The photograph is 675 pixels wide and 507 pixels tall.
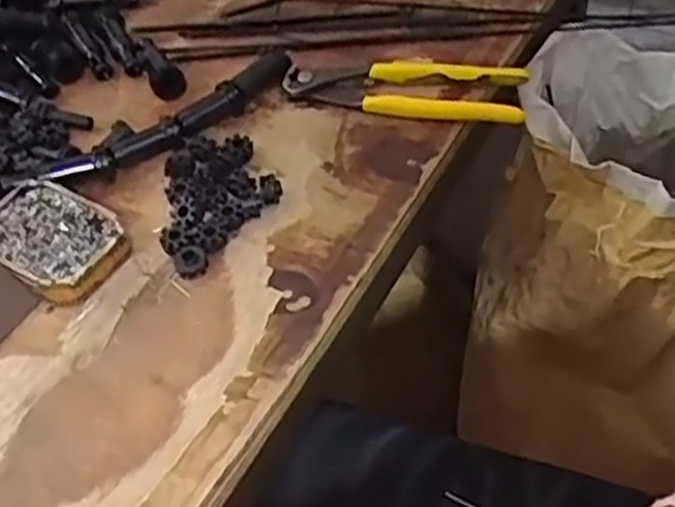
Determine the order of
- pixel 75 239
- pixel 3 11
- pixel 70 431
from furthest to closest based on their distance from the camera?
pixel 3 11, pixel 75 239, pixel 70 431

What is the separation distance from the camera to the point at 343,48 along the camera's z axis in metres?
0.571

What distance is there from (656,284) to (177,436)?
33.1 centimetres

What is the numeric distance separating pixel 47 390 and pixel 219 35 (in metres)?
0.294

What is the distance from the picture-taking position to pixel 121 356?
17.50 inches

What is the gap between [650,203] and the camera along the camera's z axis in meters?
0.511

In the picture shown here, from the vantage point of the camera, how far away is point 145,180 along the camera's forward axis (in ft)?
1.705

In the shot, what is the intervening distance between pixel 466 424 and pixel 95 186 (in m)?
0.446

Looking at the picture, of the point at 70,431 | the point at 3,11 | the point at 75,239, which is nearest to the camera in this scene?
the point at 70,431

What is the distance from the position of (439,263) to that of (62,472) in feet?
2.382

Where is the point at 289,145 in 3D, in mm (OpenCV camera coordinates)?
(-31, -71, 524)

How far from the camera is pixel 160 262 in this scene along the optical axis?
477mm

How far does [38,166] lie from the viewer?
51.8cm

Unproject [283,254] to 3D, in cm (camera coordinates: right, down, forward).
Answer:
(-3.1, 0.0, 47.0)

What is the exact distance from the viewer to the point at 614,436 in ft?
2.252

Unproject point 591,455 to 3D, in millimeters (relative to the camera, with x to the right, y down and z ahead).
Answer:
(232, 184, 712)

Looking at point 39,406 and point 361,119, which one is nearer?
point 39,406

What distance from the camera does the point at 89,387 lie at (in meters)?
0.434

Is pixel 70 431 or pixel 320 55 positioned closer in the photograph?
pixel 70 431

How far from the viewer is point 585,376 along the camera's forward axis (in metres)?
0.673

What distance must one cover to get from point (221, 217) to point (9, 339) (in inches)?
5.35

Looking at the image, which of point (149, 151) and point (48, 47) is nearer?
point (149, 151)

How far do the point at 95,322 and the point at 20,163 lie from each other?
0.133 m
